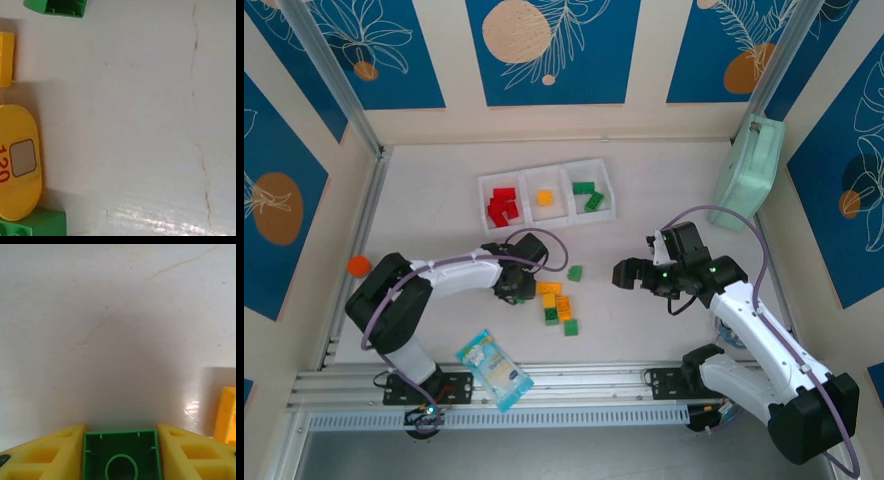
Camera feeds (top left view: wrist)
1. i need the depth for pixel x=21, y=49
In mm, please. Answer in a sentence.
Pixel x=21, y=49 appears at a camera distance of 275 mm.
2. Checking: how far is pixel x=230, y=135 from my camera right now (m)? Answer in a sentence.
The range from the camera to pixel x=230, y=135 is 0.212 m.
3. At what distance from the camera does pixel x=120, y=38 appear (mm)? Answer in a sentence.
Relative to the camera, pixel x=120, y=38 sits at a depth of 238 mm.
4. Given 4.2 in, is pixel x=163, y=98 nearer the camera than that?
Nope
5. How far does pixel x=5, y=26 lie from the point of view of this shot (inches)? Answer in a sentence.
Seen from the camera, pixel x=5, y=26 lies at a depth of 11.0 in.
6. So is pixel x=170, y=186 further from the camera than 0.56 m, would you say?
Nope
